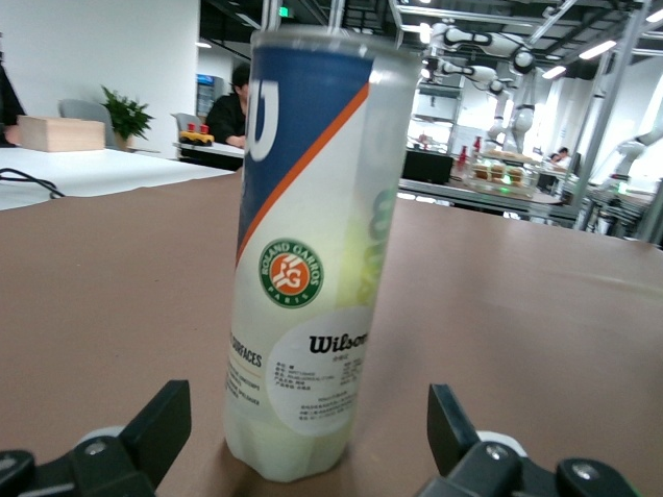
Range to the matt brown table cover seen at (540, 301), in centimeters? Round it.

53 cm

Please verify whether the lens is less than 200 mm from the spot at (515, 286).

No

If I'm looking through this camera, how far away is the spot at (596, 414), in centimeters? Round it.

30 cm

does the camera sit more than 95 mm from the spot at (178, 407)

Yes

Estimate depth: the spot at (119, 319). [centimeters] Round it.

34 cm

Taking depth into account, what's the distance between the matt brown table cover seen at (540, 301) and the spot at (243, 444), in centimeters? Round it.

45 cm

